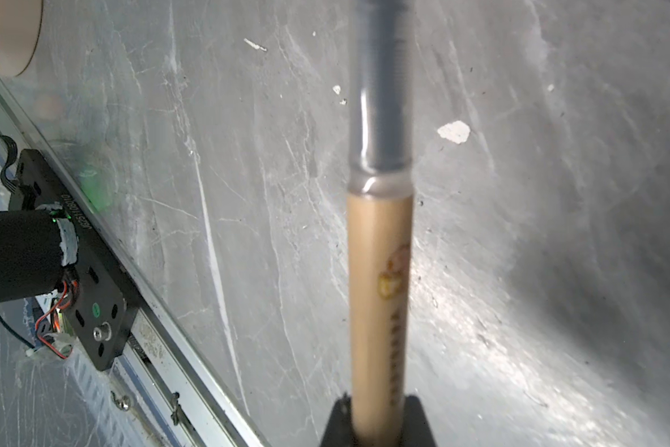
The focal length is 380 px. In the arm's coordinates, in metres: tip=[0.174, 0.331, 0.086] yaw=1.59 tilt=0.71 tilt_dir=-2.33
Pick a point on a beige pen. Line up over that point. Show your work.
Beige pen: at (376, 368)
Where the gripper would land: (463, 330)
Error right in the image ≈ 0.013 m (as if seen from straight overhead; perspective puts the point's pixel left of the landing spot)
Error up in the image ≈ 0.021 m (as if seen from straight overhead; perspective puts the point's pixel below the landing spot)
Image right, in the arm's axes = (cos(yaw), sin(yaw)) = (cos(1.59), sin(1.59)) = (-0.019, 1.000)
Image up, in the arm's axes = (-sin(yaw), cos(yaw)) = (-1.000, -0.019)
Move = error right × image right + error up × image up = 0.013 × (-0.019, 1.000) + 0.021 × (-1.000, -0.019) = (-0.021, 0.013) m
Goal = tip + move = (0.174, 0.331) + (-0.021, 0.013) = (0.153, 0.344) m
Length of the move = √((-0.021)² + 0.013²) = 0.025 m
Lined up before the move (within 0.02 m)? 0.025 ≥ 0.02, so no
